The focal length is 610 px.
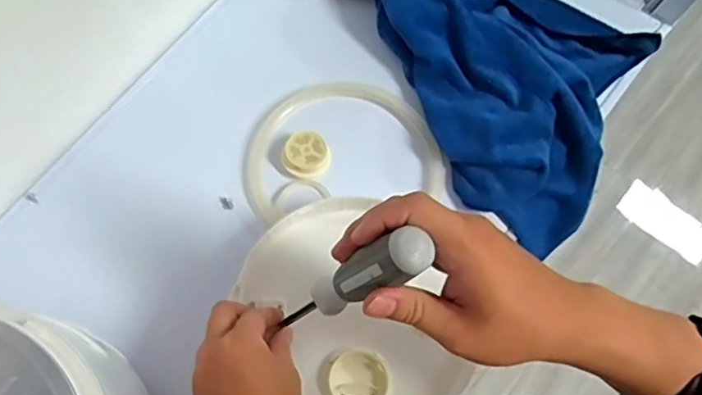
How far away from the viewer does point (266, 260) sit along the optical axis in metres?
0.53

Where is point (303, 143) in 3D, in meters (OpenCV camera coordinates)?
(-0.049, -0.051, 0.594)

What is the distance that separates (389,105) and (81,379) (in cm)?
40.6

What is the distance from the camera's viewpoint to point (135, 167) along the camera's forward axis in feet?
1.95

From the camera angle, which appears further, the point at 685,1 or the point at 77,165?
the point at 685,1

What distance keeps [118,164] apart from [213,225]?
0.12 meters

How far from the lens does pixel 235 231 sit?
1.912ft

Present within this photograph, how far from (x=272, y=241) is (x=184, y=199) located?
11.6 cm

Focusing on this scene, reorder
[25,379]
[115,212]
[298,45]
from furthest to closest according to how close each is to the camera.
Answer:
[298,45], [115,212], [25,379]

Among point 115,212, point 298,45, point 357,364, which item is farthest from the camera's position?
point 298,45

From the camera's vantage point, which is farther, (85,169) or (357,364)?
(85,169)

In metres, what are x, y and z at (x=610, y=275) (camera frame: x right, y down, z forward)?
(0.652, 0.206, 1.616)

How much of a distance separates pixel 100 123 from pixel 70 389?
33.7 centimetres

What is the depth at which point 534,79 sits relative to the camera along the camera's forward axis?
602mm

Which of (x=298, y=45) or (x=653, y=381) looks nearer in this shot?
(x=653, y=381)

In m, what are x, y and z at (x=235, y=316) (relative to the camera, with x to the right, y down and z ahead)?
(-0.092, 0.094, 0.465)

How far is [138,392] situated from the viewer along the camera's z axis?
1.513ft

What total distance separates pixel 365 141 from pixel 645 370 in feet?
1.14

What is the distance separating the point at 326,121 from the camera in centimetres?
62.3

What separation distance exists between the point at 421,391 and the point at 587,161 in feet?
0.89

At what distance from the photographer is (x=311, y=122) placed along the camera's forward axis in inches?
24.38

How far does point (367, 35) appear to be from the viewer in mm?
668

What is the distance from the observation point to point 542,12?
27.12 inches
